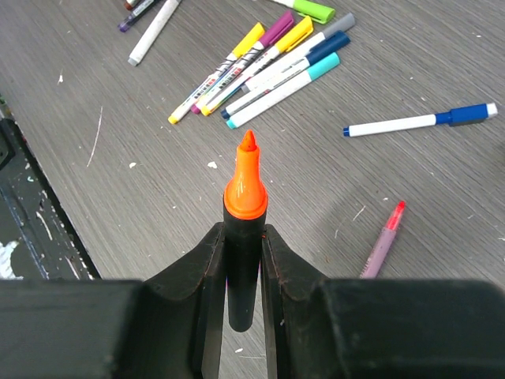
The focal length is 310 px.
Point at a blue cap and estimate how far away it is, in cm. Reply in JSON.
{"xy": [330, 45], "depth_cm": 28.6}
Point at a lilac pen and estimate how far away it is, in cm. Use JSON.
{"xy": [379, 252], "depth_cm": 25.3}
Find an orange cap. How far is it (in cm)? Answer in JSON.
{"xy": [246, 197], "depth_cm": 11.0}
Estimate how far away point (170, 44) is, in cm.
36.7
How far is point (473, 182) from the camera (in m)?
0.242
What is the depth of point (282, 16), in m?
0.308
